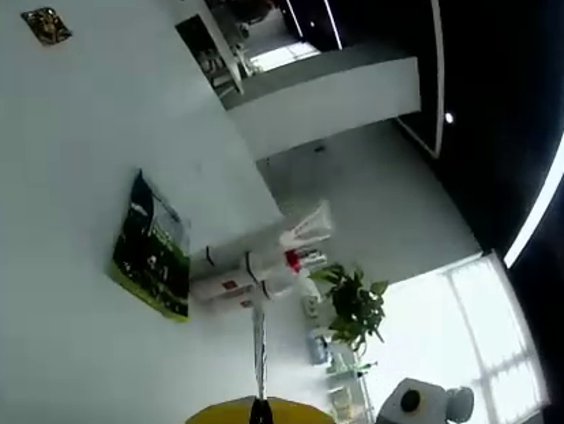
Work out how much farther point (49, 145) lies from the camera than point (56, 411) does. [mm] A rough figure will do. Return JSON.
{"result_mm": 80}
What's the camera depth reading for point (100, 83), in mm? A rough figure will do. Return JSON.
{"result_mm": 275}
Farther one, point (22, 201) or point (203, 322)? Return JSON.
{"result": "point (203, 322)"}
Compare point (228, 296) with point (433, 100): which one is closer to the camera? Return JSON.
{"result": "point (228, 296)"}
what's the real distance point (203, 322) to point (100, 83)
[mm] A rough figure will do. Return JSON.
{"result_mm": 327}
How far apart are point (433, 100) and point (56, 411) in real space, point to point, in mm? A rough figure will do. Return JSON.
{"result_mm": 3391}
